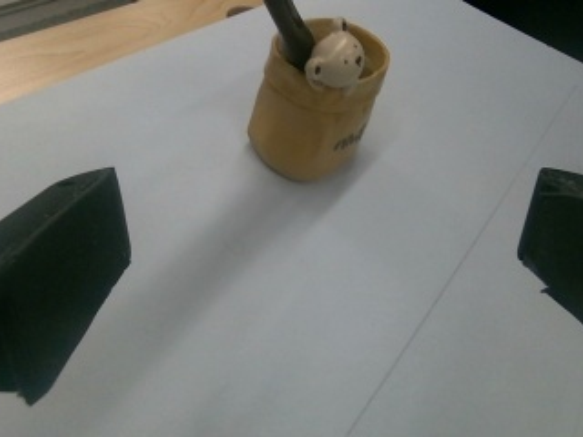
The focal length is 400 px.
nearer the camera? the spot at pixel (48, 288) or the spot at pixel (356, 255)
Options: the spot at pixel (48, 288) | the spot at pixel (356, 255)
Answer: the spot at pixel (48, 288)
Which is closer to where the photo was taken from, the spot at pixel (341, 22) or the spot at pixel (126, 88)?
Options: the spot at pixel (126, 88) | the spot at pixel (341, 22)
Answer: the spot at pixel (341, 22)
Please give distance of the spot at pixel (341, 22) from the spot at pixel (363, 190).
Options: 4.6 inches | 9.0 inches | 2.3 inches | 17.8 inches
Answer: 4.6 inches
